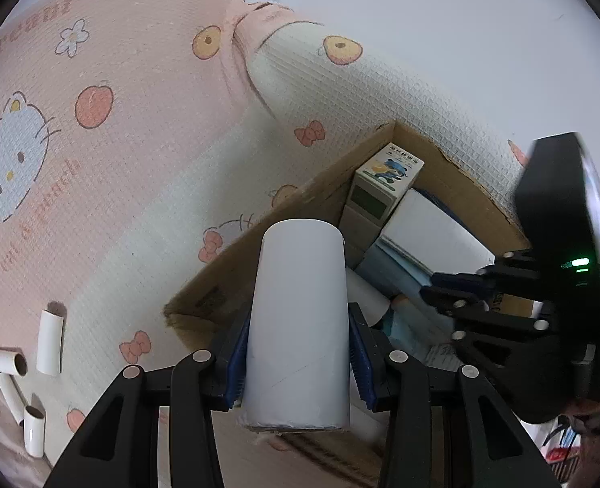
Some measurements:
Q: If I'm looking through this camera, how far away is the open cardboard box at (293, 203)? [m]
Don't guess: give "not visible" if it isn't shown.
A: 0.173m
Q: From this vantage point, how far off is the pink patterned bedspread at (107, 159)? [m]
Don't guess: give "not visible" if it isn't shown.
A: 0.267m
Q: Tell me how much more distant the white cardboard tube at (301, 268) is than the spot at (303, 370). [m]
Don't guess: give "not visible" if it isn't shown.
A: 0.026m
